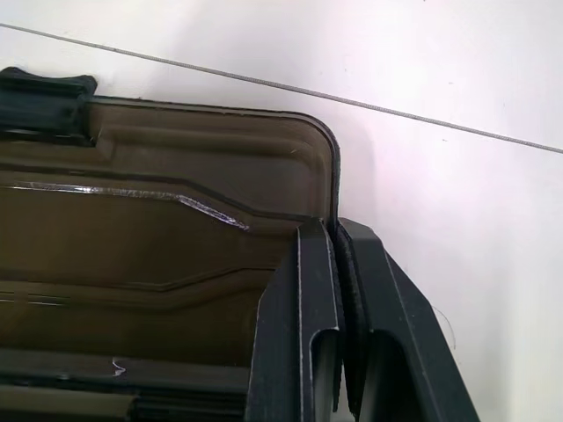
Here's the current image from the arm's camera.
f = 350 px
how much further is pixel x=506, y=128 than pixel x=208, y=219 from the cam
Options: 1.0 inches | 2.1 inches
1.0 inches

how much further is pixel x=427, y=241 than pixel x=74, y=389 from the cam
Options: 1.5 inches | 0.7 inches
1.5 inches

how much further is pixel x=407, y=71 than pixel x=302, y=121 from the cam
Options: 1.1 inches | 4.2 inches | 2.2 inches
1.1 inches

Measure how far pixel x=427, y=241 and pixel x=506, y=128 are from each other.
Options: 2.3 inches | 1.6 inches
2.3 inches

